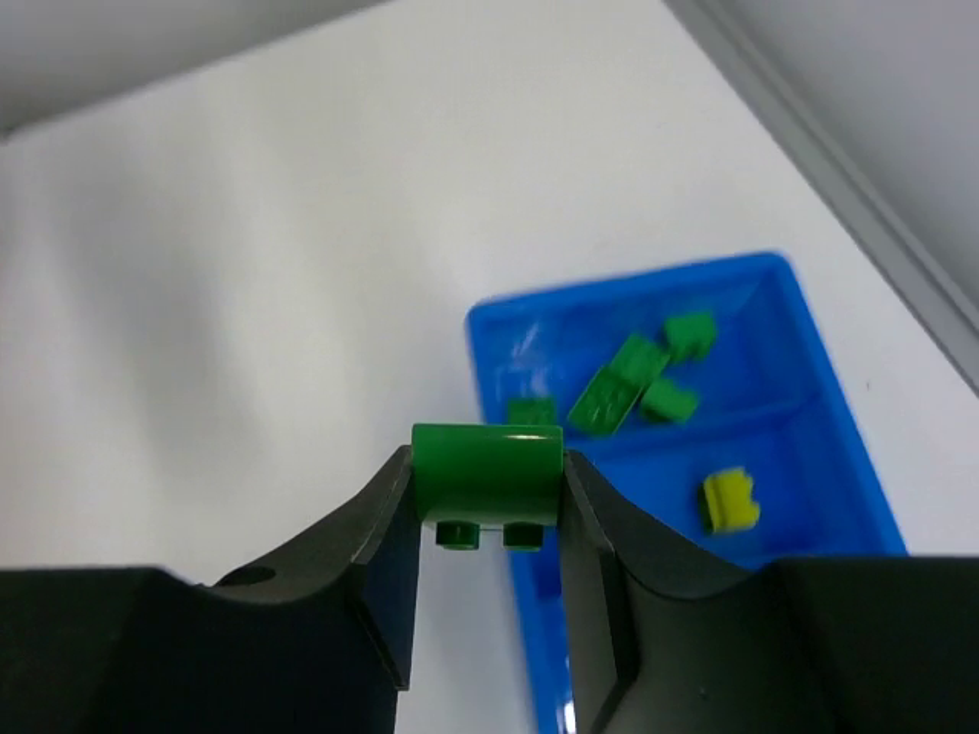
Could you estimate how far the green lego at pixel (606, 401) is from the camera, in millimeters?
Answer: 394
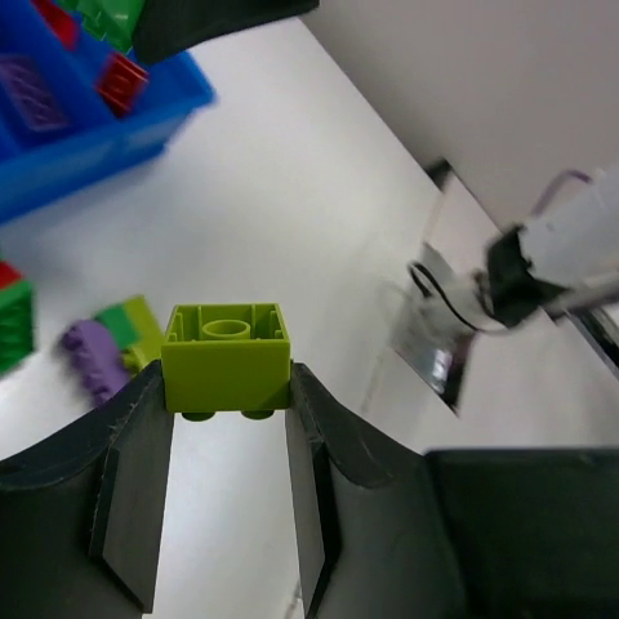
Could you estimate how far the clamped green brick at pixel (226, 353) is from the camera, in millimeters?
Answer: 124
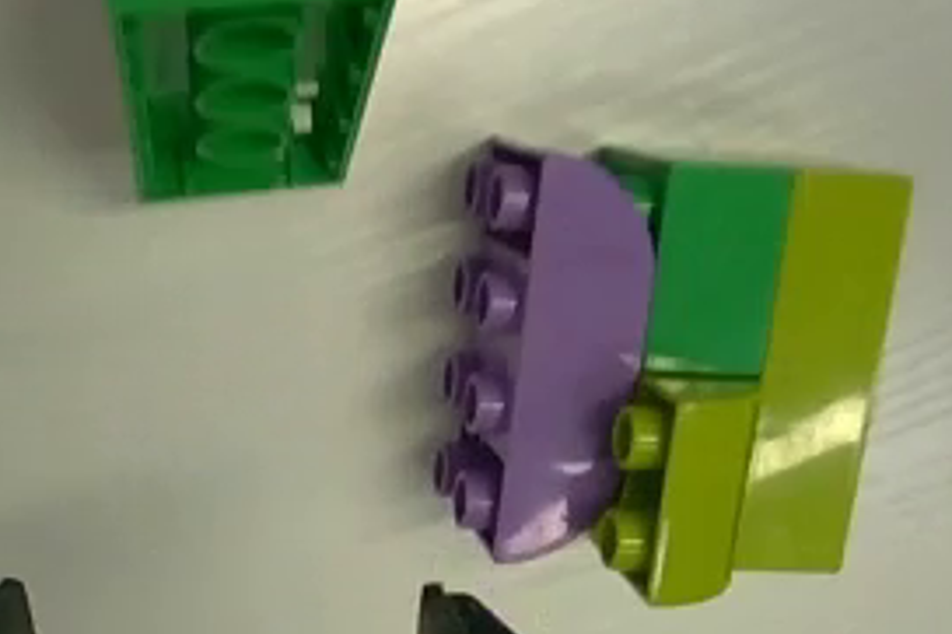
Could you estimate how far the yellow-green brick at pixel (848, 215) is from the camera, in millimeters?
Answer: 204
